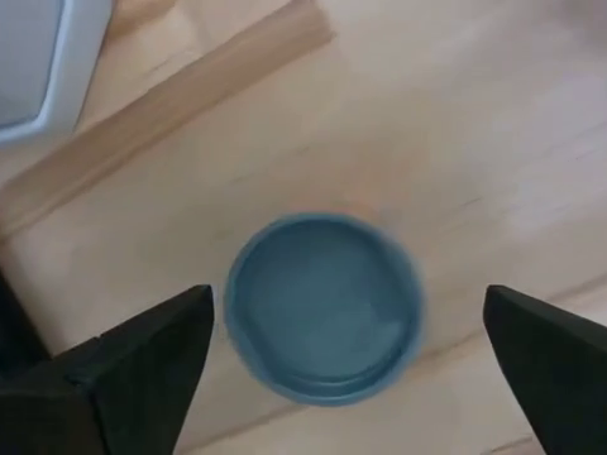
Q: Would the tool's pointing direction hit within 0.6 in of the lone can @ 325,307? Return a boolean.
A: False
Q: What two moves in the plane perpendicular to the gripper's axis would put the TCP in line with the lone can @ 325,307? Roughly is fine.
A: Left by 1 cm, down by 3 cm.
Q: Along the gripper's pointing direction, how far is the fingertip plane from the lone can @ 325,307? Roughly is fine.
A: 4 cm.
